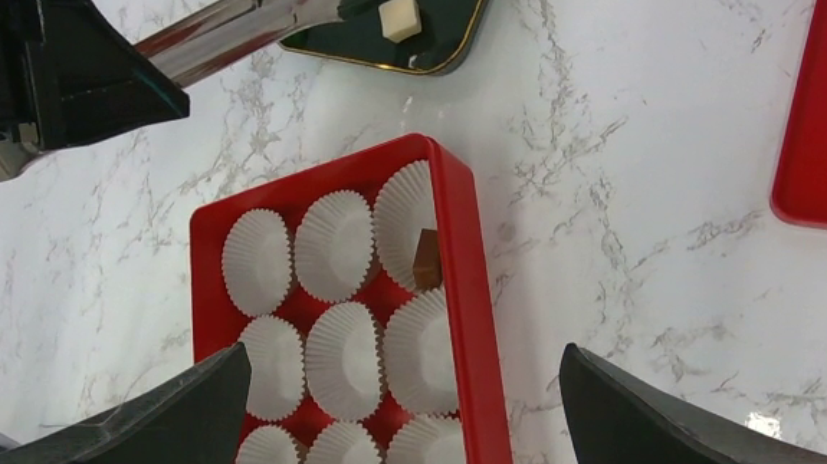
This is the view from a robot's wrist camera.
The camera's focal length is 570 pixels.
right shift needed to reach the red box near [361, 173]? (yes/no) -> No
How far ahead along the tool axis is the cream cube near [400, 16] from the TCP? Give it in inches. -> Approx. 12.6 in
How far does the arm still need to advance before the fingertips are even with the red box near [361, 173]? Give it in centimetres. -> Approx. 21.8 cm
